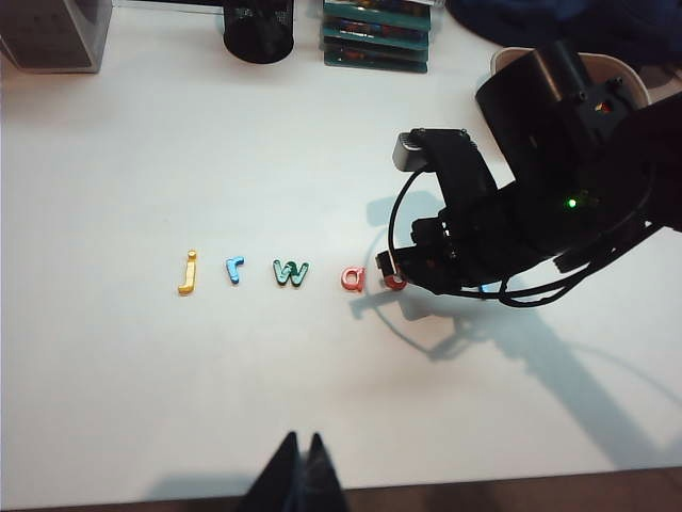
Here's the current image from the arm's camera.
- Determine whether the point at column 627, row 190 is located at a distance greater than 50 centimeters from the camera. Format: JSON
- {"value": false}
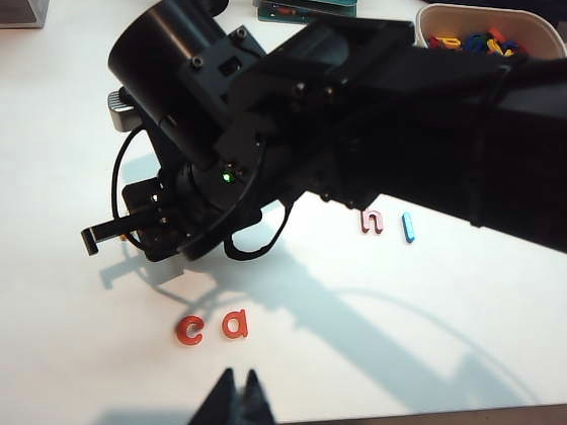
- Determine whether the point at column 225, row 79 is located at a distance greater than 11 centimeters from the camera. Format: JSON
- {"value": true}
